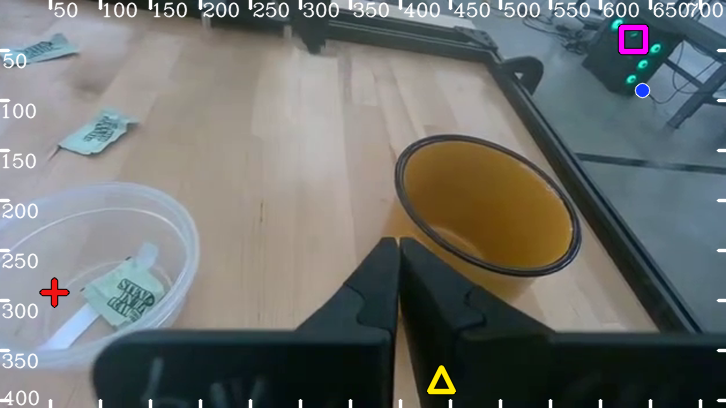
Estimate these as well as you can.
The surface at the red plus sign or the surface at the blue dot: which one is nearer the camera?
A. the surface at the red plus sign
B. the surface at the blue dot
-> A
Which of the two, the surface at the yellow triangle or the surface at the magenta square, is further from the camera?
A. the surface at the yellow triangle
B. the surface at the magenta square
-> B
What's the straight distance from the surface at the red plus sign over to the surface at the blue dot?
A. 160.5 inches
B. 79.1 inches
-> A
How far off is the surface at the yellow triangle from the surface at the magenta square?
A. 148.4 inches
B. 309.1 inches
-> A
